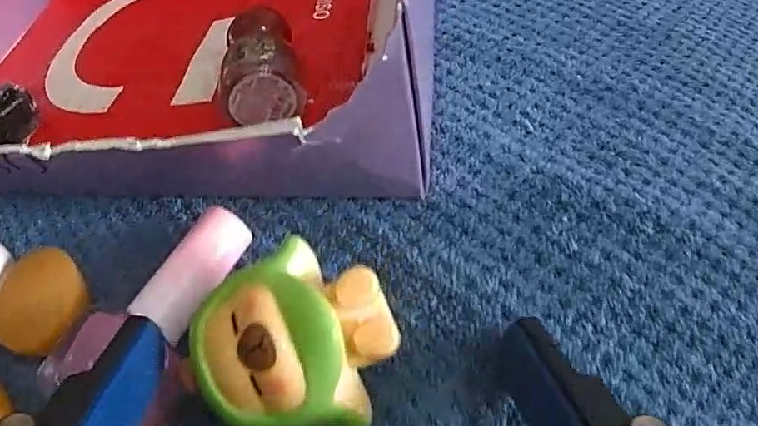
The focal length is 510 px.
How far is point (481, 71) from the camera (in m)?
0.19
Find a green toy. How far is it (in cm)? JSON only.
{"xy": [281, 340], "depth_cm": 10.1}
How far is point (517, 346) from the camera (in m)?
0.10
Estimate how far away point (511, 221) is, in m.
0.14
